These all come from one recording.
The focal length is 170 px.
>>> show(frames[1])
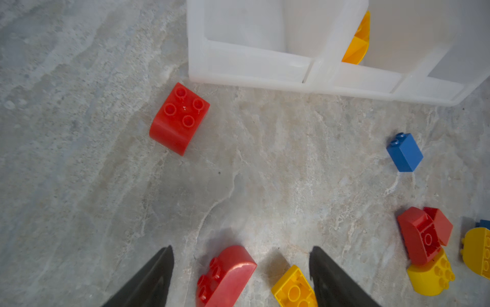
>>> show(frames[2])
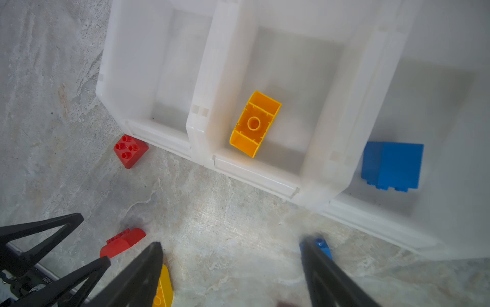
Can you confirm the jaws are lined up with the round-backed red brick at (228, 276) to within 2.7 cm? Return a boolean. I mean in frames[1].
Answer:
False
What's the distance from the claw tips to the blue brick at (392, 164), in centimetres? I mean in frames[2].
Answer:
The straight-line distance between the gripper tips and the blue brick at (392, 164) is 16.6 cm.
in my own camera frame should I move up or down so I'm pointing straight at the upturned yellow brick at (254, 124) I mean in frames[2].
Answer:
In the wrist camera frame, the gripper points at the upturned yellow brick at (254, 124) by going up.
